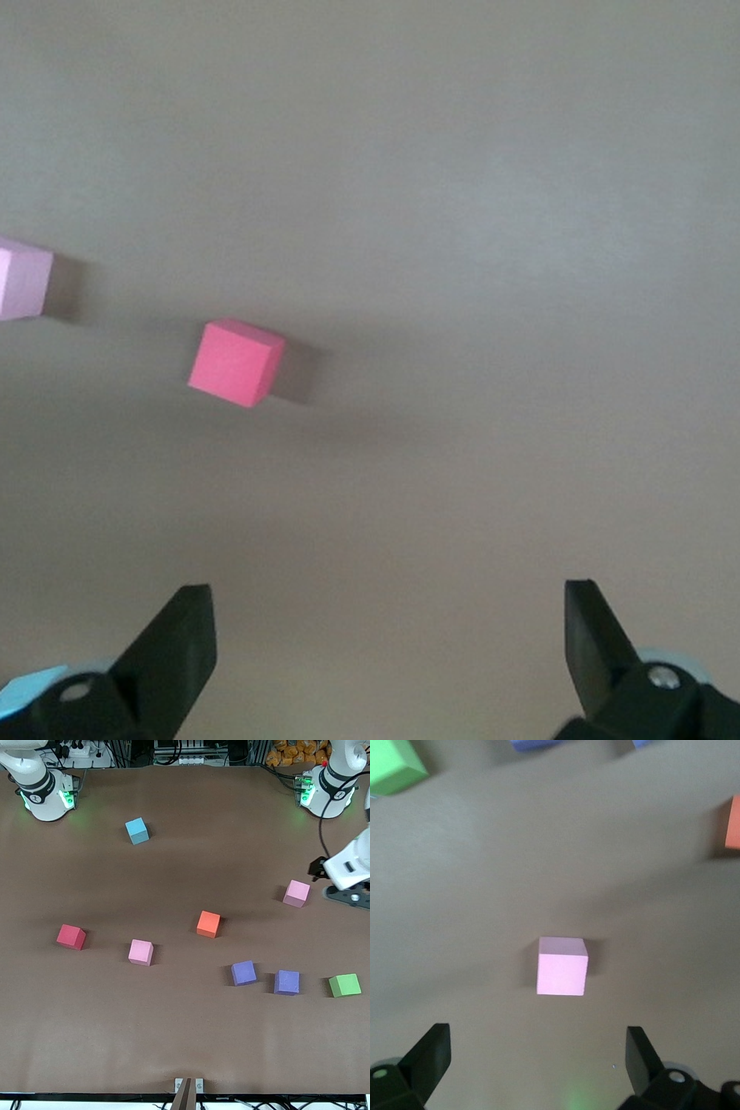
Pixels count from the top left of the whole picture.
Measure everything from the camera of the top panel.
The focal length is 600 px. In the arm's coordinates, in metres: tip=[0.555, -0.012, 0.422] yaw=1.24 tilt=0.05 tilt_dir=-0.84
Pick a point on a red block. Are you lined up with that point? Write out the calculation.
Red block: at (236, 362)
Spot straight below the gripper: (427, 362)
Error right in the image ≈ -0.168 m
Error up in the image ≈ 0.010 m
Image right, in the arm's axes = (cos(yaw), sin(yaw)) = (cos(1.24), sin(1.24)) = (0.325, 0.946)
Image up, in the arm's axes = (-sin(yaw), cos(yaw)) = (-0.946, 0.325)
Move = error right × image right + error up × image up = -0.168 × (0.325, 0.946) + 0.010 × (-0.946, 0.325) = (-0.064, -0.156) m
New position = tip + move = (0.555, -0.012) + (-0.064, -0.156) = (0.491, -0.168) m
Length of the move = √((-0.064)² + (-0.156)²) = 0.169 m
Lined up (within 0.02 m)? 0.169 ≥ 0.02, so no
